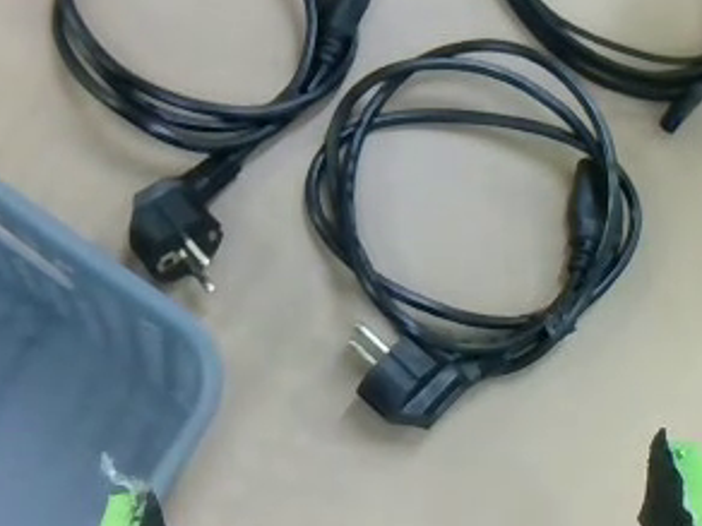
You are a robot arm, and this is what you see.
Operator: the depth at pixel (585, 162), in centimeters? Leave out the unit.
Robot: 42.7
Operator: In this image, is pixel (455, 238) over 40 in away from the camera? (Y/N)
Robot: N
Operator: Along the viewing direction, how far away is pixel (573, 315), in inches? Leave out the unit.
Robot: 15.5
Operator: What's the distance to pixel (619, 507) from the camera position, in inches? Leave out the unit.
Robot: 15.3
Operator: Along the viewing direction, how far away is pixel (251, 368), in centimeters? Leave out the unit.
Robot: 38.5
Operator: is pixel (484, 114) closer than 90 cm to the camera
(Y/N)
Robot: Y
